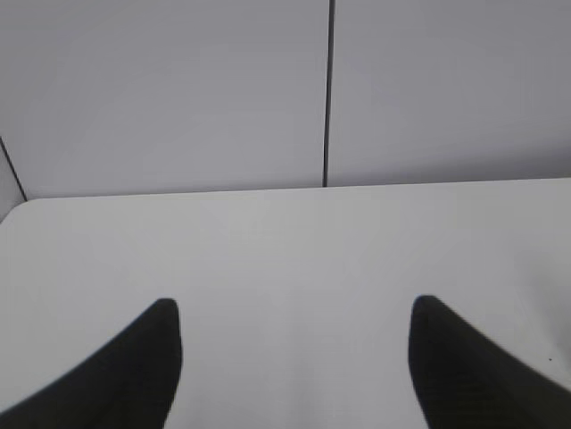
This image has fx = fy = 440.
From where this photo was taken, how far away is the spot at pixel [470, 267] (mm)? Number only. 437
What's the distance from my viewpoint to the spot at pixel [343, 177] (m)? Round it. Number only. 0.58
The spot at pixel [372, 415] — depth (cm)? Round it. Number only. 32
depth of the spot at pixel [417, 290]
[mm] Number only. 416
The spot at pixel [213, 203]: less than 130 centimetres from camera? yes
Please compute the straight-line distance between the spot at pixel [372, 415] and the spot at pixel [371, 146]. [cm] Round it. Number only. 33
